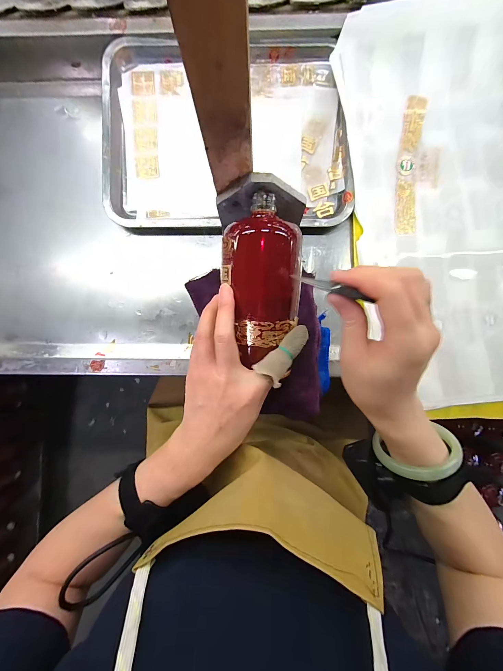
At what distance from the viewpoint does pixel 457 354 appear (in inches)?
14.02

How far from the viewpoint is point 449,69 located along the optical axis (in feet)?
1.202

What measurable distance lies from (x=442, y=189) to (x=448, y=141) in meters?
0.068

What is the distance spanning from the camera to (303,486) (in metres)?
0.244

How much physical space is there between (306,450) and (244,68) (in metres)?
0.435

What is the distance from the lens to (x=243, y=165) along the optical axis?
24.4cm

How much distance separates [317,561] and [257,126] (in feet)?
1.581

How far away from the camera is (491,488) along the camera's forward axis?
852 mm

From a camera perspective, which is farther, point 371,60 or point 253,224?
point 371,60

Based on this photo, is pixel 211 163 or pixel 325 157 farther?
pixel 325 157

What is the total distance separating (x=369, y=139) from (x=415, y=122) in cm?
7.6

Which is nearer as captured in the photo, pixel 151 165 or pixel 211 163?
pixel 211 163

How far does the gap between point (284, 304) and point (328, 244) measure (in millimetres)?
162

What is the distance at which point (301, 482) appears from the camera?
0.250 m

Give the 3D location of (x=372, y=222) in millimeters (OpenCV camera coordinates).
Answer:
(169, -157, 374)

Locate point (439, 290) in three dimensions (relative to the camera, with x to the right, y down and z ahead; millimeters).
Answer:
(254, -61, 363)

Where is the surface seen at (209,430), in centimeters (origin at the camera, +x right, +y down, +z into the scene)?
(-4.1, 9.2, 26.0)

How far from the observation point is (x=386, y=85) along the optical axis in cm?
36.5

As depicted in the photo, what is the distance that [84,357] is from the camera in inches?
14.84

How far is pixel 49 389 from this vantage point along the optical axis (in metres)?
0.991

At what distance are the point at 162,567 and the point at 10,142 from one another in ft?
1.952
